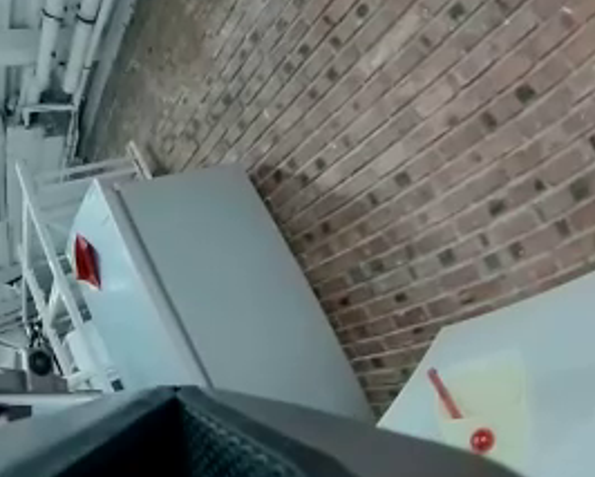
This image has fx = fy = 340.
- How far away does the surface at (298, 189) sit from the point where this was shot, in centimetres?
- 113.5 centimetres
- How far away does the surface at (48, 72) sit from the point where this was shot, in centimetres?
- 126.0 centimetres
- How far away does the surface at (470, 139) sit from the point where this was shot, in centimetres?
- 80.6 centimetres
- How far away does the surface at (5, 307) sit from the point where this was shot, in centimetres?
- 304.0 centimetres
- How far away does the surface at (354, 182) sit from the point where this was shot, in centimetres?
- 101.6 centimetres
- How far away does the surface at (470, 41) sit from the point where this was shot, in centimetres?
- 72.8 centimetres
